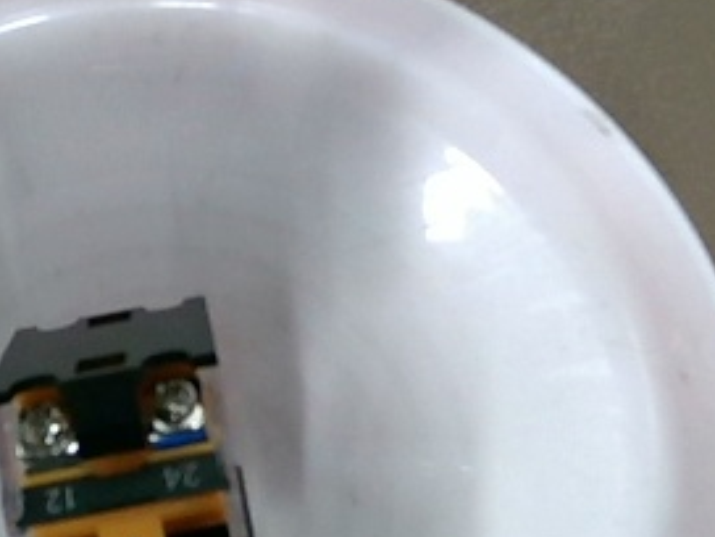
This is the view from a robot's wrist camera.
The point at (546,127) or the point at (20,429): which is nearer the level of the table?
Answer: The point at (546,127)
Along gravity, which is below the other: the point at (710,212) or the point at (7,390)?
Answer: The point at (710,212)
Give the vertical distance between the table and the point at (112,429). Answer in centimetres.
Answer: 4.7 cm
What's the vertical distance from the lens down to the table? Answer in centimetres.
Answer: 16.1 cm
